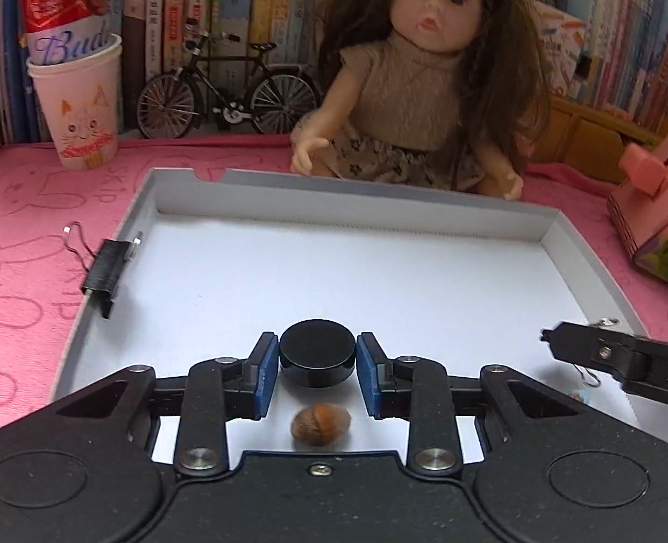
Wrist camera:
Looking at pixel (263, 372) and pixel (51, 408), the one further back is pixel (263, 372).
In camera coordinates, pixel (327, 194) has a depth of 25.1 centimetres.
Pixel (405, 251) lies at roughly 26.0 centimetres from the camera.
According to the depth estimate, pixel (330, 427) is 14.9 centimetres from the camera.
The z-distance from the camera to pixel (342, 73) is 28.1 centimetres.
